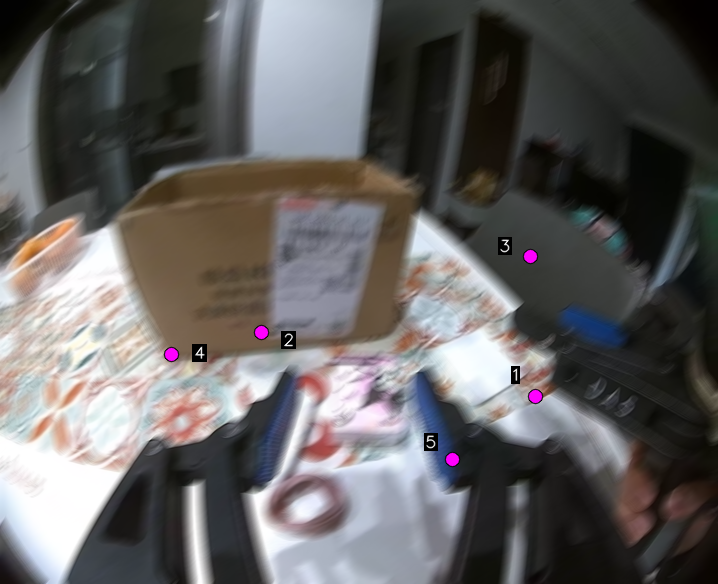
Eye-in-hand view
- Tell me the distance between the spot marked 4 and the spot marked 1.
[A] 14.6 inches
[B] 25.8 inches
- A
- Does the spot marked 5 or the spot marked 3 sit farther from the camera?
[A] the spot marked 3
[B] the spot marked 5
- A
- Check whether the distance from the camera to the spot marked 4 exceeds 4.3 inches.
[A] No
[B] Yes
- B
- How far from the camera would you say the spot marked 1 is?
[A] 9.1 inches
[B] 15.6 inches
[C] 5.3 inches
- A
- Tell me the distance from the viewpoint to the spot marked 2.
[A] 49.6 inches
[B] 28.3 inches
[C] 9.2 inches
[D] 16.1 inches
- C
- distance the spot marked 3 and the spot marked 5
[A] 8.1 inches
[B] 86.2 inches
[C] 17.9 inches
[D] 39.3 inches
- C
